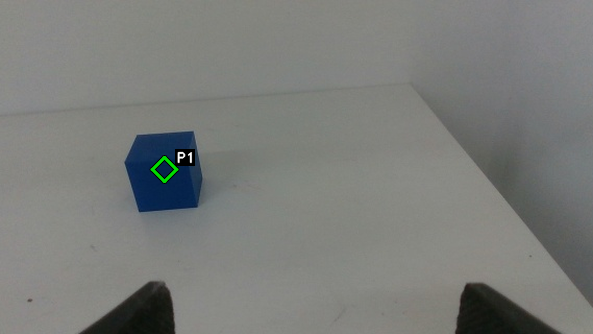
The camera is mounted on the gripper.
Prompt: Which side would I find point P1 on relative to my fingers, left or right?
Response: Left.

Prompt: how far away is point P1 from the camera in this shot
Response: 39.0 cm.

